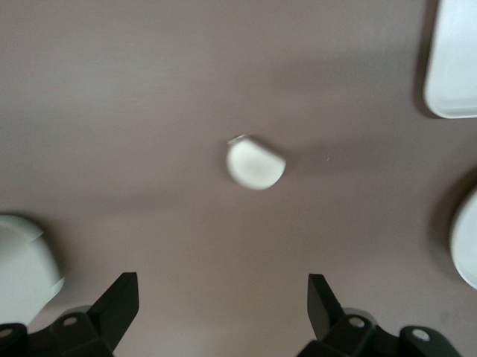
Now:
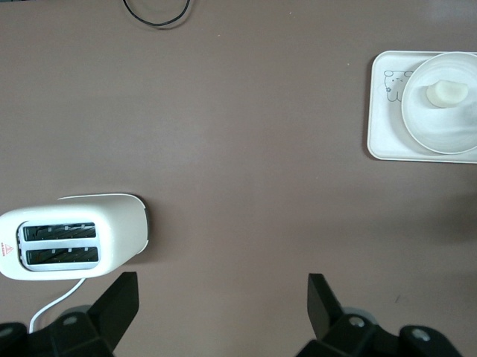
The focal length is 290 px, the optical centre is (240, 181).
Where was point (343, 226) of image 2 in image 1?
[372, 231]
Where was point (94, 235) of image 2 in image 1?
out of view
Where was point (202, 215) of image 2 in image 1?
[139, 234]
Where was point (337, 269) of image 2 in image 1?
[359, 290]
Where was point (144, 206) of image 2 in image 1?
[39, 232]
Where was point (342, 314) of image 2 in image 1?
on the gripper
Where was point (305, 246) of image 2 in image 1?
[310, 264]
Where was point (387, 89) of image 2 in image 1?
out of view
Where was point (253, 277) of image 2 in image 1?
[234, 309]
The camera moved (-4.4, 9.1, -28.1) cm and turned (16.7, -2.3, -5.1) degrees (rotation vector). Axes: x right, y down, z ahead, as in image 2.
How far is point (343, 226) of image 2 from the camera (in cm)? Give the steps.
Same point in image 1: (372, 231)
Lens distortion: small
Corrected for the turn = (372, 231) rotated by (-16.7, 2.3, 5.1) degrees = (392, 342)
Disparity in y = 342 - 226 = 116 px
Pixels from centre = 342 - 181 = 161 px
Depth = (focal length · move down - pixels from centre · move ahead) / disparity = (290 · 9.1 - 161 · (-28.1)) / 116 = (2639 - (-4524.1)) / 116 = 7163.1 / 116 = 61.8 cm
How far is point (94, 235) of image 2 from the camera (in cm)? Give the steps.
Same point in image 1: out of view, so can't triangulate
Estimated depth ≈ 49.4 cm
